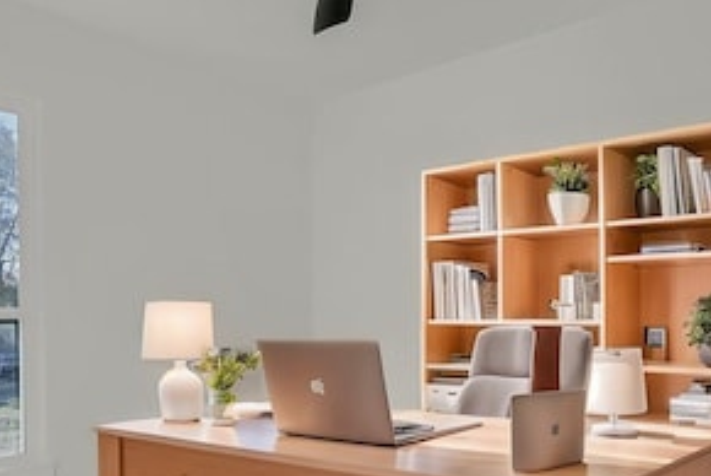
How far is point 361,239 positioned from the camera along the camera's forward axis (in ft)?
15.3

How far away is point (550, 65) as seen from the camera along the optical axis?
380 cm

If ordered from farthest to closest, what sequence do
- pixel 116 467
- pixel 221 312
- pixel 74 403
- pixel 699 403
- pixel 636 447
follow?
pixel 221 312 > pixel 74 403 > pixel 699 403 > pixel 116 467 > pixel 636 447

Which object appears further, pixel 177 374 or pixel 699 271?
pixel 699 271

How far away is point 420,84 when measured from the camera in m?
4.42

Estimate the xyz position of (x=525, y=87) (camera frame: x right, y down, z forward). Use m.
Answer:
(0.88, -0.76, 3.89)

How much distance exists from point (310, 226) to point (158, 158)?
117 cm

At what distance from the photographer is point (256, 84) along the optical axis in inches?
182

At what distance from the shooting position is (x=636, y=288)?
10.8 feet

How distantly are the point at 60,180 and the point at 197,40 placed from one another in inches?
38.9

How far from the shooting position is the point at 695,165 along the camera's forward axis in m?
3.02

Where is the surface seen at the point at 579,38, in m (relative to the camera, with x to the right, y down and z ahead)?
(1.09, -0.95, 3.68)

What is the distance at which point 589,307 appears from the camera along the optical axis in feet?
11.1

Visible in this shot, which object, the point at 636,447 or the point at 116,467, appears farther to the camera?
the point at 116,467

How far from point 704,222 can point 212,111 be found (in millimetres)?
2716

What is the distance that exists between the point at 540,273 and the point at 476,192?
1.81 feet

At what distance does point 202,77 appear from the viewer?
4.37m

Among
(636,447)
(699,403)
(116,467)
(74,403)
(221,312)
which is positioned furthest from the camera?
(221,312)

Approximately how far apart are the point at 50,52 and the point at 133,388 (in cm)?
166

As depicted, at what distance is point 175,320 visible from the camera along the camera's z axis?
2334 mm

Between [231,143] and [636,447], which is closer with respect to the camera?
[636,447]

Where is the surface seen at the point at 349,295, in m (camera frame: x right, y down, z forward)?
(-0.03, 0.38, 4.69)

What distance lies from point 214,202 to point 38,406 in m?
1.46
